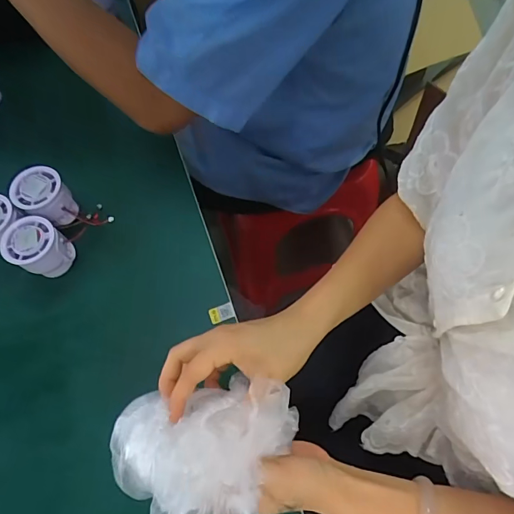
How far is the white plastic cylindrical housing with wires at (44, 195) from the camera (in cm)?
44.2
